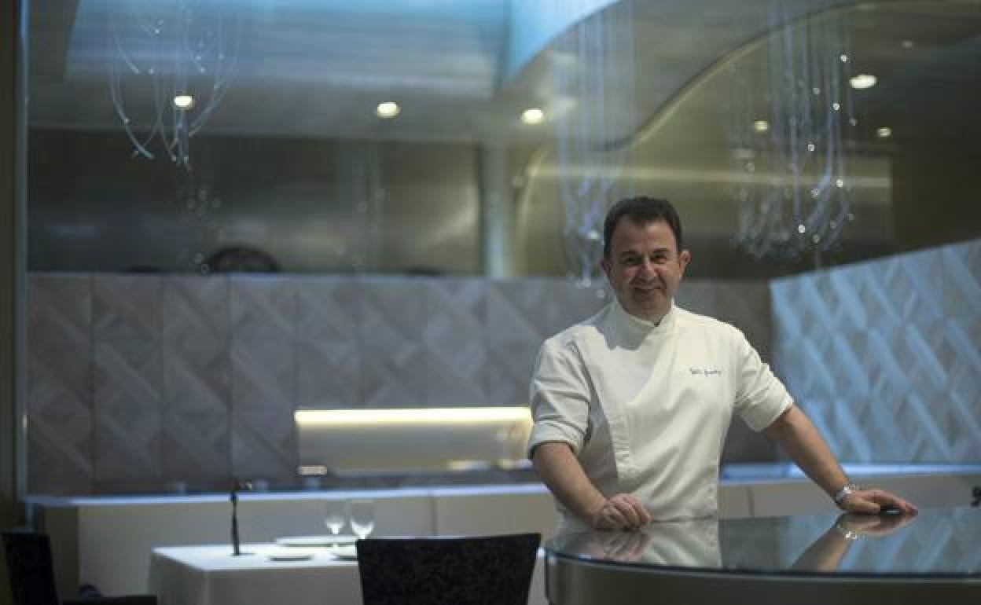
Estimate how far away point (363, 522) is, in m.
4.207
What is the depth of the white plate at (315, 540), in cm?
442.6
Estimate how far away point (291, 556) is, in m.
4.035
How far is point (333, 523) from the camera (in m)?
4.324
